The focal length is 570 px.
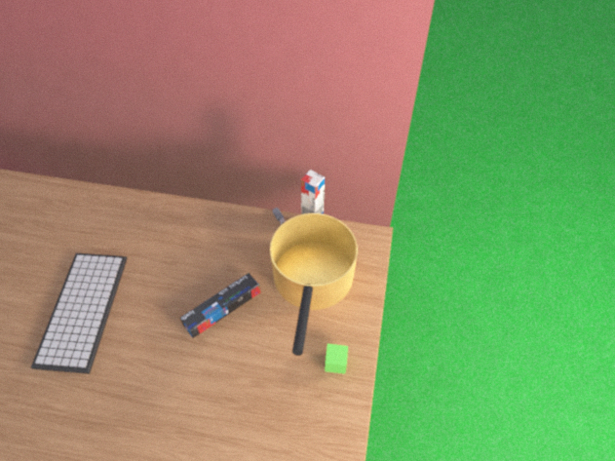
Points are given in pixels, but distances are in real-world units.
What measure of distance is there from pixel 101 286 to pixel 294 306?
46.4 cm

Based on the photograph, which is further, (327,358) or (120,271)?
(120,271)

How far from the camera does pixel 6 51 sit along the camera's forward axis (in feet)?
5.453

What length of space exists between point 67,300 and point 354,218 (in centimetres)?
101.2

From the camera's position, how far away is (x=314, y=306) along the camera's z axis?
132.2 cm

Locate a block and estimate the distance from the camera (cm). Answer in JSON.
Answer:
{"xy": [336, 359], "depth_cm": 121.7}

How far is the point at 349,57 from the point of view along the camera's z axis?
1460mm

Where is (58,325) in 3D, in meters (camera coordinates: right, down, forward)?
(-0.568, 0.216, 1.296)

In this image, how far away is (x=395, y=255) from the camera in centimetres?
226.4

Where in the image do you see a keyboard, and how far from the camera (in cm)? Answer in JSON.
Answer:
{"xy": [80, 314], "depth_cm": 130.9}

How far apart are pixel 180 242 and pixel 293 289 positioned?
13.95 inches

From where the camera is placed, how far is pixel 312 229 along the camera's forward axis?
1.404 m

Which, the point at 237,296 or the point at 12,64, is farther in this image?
the point at 12,64

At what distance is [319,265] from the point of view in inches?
55.23

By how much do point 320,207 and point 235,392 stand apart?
479 millimetres

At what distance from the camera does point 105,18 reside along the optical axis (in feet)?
4.916

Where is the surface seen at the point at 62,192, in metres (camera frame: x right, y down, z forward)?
(-0.671, -0.104, 1.544)

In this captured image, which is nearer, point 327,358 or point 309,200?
point 327,358

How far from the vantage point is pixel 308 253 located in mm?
1423

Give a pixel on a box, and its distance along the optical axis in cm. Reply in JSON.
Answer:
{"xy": [312, 193], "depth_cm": 133.6}
